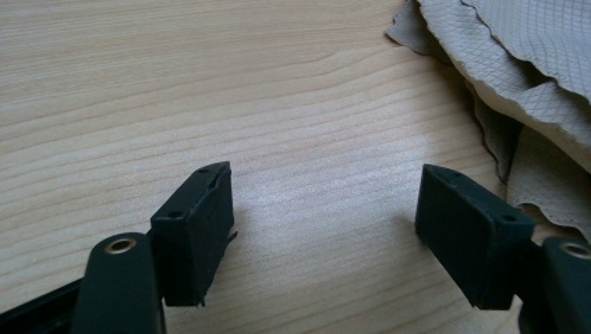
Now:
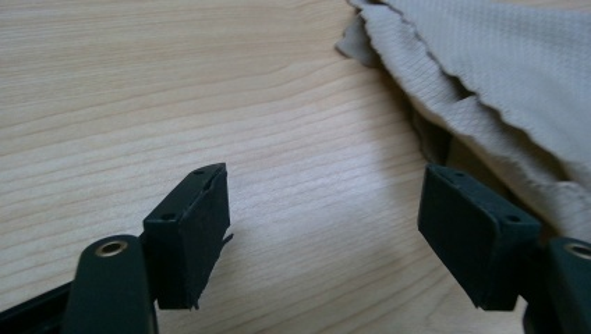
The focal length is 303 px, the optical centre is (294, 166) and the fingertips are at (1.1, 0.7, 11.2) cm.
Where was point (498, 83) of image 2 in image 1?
[581, 68]
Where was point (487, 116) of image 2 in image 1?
[567, 104]
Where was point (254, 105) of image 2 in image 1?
[298, 93]
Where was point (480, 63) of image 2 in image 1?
[556, 46]
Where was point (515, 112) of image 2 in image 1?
out of view
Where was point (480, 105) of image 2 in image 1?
[558, 91]
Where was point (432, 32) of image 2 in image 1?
[496, 14]
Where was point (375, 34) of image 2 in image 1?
[431, 18]
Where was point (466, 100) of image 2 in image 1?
[539, 88]
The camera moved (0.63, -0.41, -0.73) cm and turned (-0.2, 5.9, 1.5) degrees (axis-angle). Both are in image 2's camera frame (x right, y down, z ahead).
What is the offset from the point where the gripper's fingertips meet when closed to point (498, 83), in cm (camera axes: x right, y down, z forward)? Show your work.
In image 1: (581, 68)
Lens distortion: small
Without the rotation = (581, 68) rotated by (0.2, -5.9, -1.5) degrees = (525, 69)
Disparity in x = 525 − 498 = 27 px
Pixels from centre = 525 − 294 = 231 px
Depth = (focal length × move right − pixels from centre × move ahead) ÷ disparity = (303 × 0.63 − 231 × (-0.73)) ÷ 27 = (190.89 − (-168.63)) ÷ 27 = 359.52 ÷ 27 = 13.3 cm
Right of the camera ≈ 9.1 cm
Down from the camera ≈ -3.7 cm
From the fingertips = (right, down, depth) − fingertips = (9.1, -3.7, 13.3) − (1.1, 0.7, 11.2) = (8.0, -4.4, 2.1) cm
Between the fingers? no
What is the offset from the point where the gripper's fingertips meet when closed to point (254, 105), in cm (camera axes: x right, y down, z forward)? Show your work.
In image 1: (298, 93)
Lens distortion: small
Without the rotation = (298, 93) rotated by (0.2, -5.9, -1.5) degrees = (265, 92)
Disparity in y = 92 − 105 = -13 px
Pixels from centre = 92 − 166 = -74 px
Depth = (focal length × move down − pixels from centre × move ahead) ÷ disparity = (303 × (-0.41) − (-74) × (-0.73)) ÷ (-13) = (-124.23 − 54.02) ÷ (-13) = -178.25 ÷ (-13) = 13.7 cm
Right of the camera = (x − centre x) × depth ÷ focal length = (254 − 294) × 13.7 ÷ 303 = -1.8 cm
Down from the camera = (y − centre y) × depth ÷ focal length = (105 − 166) × 13.7 ÷ 303 = -2.8 cm
From the fingertips = (right, down, depth) − fingertips = (-1.8, -2.8, 13.7) − (1.1, 0.7, 11.2) = (-2.9, -3.5, 2.5) cm
Between the fingers? no
